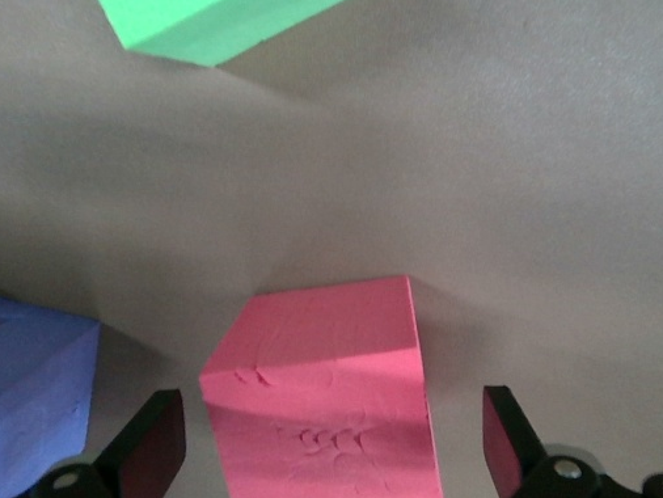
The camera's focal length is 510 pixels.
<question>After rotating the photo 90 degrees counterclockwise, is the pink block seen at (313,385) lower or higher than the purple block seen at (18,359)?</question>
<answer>higher</answer>
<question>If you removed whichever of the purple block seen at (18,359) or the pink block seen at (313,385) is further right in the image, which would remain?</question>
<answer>the purple block</answer>
